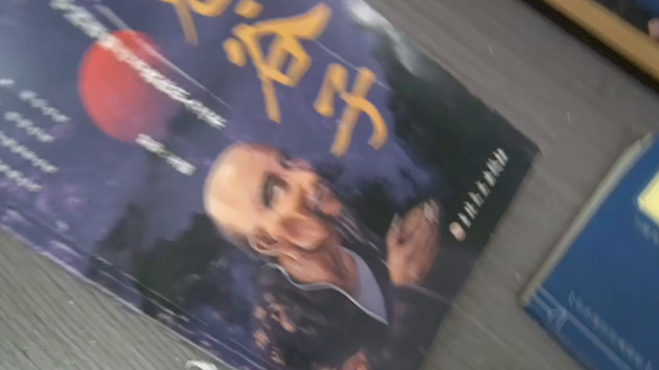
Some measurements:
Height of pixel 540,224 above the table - 0.000m
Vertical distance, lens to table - 0.198m
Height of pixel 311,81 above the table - 0.069m
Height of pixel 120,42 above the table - 0.080m
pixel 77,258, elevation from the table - 0.058m
